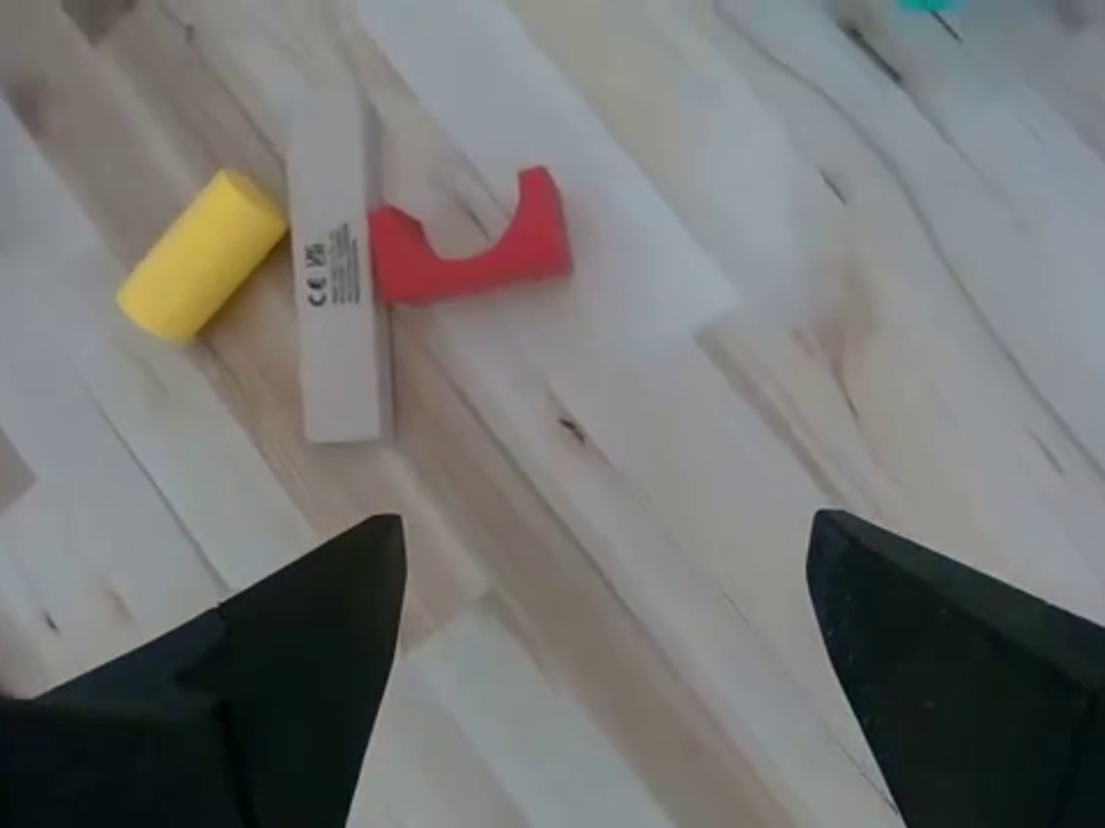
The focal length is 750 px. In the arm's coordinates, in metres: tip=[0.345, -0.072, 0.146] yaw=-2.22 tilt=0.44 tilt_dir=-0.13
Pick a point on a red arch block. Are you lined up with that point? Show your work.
Red arch block: pixel (470, 279)
Where the gripper would land: (668, 477)
Offset right in the image ~ -0.062 m
Offset up in the image ~ 0.066 m
Image right, in the arm's axes = (cos(yaw), sin(yaw)) = (cos(-2.22), sin(-2.22)) = (-0.605, -0.797)
Image up, in the arm's axes = (-sin(yaw), cos(yaw)) = (0.797, -0.605)
Move = offset right * image right + offset up * image up = -0.062 * (-0.605, -0.797) + 0.066 * (0.797, -0.605) = (0.090, 0.009) m
Goal = tip + move = (0.345, -0.072) + (0.090, 0.009) = (0.435, -0.063) m
Length of the move = sqrt(0.090**2 + 0.009**2) = 0.090 m
Lined up (within 0.02 m)? 0.090 >= 0.02, so no
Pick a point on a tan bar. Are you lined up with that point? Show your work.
Tan bar: pixel (339, 258)
Where the gripper would land: (668, 477)
Offset right in the image ~ -0.113 m
Offset up in the image ~ 0.078 m
Image right, in the arm's axes = (cos(yaw), sin(yaw)) = (cos(-2.22), sin(-2.22)) = (-0.605, -0.797)
Image up, in the arm's axes = (-sin(yaw), cos(yaw)) = (0.797, -0.605)
Move = offset right * image right + offset up * image up = -0.113 * (-0.605, -0.797) + 0.078 * (0.797, -0.605) = (0.131, 0.043) m
Goal = tip + move = (0.345, -0.072) + (0.131, 0.043) = (0.476, -0.029) m
Length of the move = sqrt(0.131**2 + 0.043**2) = 0.138 m
Lined up (within 0.02 m)? 0.138 >= 0.02, so no
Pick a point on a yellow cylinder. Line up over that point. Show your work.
Yellow cylinder: pixel (203, 256)
Where the gripper would land: (668, 477)
Offset right in the image ~ -0.158 m
Offset up in the image ~ 0.078 m
Image right, in the arm's axes = (cos(yaw), sin(yaw)) = (cos(-2.22), sin(-2.22)) = (-0.605, -0.797)
Image up, in the arm's axes = (-sin(yaw), cos(yaw)) = (0.797, -0.605)
Move = offset right * image right + offset up * image up = -0.158 * (-0.605, -0.797) + 0.078 * (0.797, -0.605) = (0.158, 0.079) m
Goal = tip + move = (0.345, -0.072) + (0.158, 0.079) = (0.503, 0.007) m
Length of the move = sqrt(0.158**2 + 0.079**2) = 0.177 m
Already lined up (within 0.02 m)? 0.177 >= 0.02, so no
